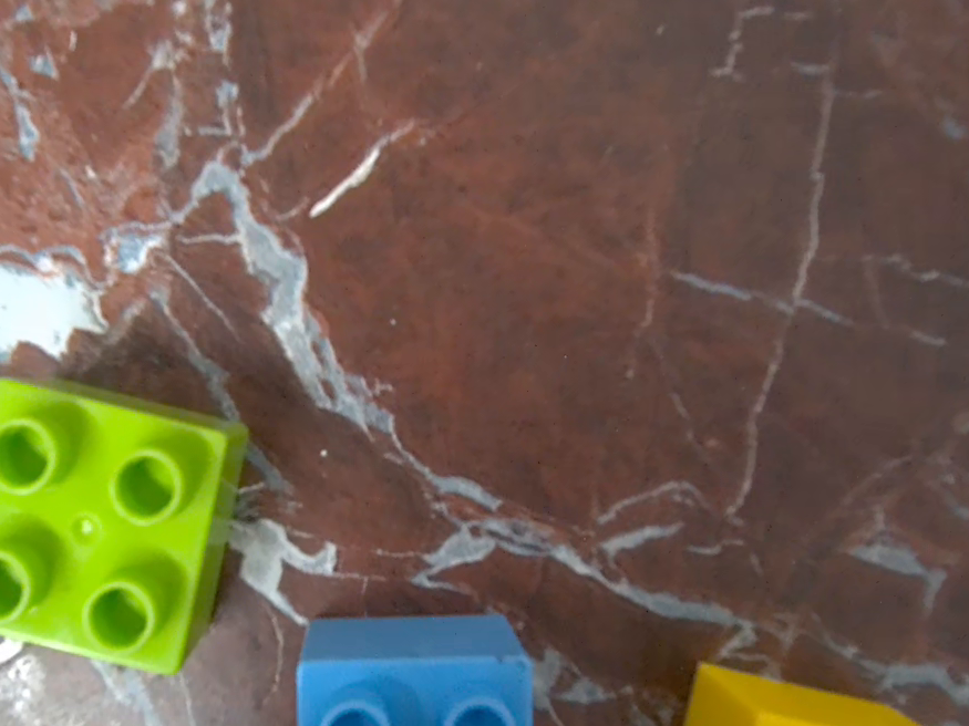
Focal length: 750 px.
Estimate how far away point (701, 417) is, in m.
0.118
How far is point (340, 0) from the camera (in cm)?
11.4
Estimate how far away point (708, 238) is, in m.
0.116
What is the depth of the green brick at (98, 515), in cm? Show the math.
Real span ≈ 3.3 cm
Opposite edges: (71, 654), (122, 397)
Span in the image = √((122 - 71)² + (654 - 397)²) = 262 px
Depth = focal length · real span / span in the image = 750 · 3.3 / 262 = 9.4 cm
